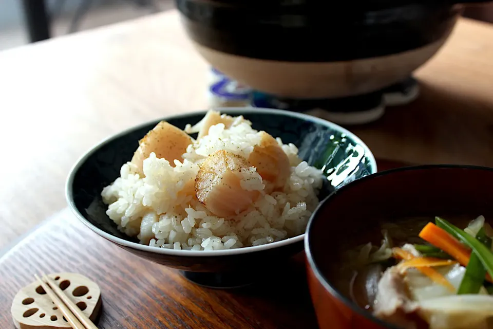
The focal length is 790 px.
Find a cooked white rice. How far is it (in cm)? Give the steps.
Position in the image: (190, 218)
Opposite edges: (106, 202), (317, 192)
Apparent span = sqrt((317 - 106)**2 + (202 - 192)**2) = 211 px
True span ~ 8.6 cm
Distance = focal length * true span / apparent span = 790 * 8.6 / 211 = 32.2 cm
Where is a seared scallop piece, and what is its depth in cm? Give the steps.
Position in the image: (224, 184)
Opposite edges: (215, 152), (232, 215)
Apparent span = sqrt((232 - 215)**2 + (215 - 152)**2) = 65 px
True span ~ 2.6 cm
Distance = focal length * true span / apparent span = 790 * 2.6 / 65 = 31.6 cm
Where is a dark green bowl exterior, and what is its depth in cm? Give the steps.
Position in the image: (126, 146)
Opposite edges: (69, 203), (367, 149)
Apparent span = sqrt((367 - 69)**2 + (203 - 149)**2) = 303 px
True span ~ 13.7 cm
Distance = focal length * true span / apparent span = 790 * 13.7 / 303 = 35.7 cm
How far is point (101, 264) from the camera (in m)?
0.341
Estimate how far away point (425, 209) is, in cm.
29.9
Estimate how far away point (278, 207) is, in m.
0.325
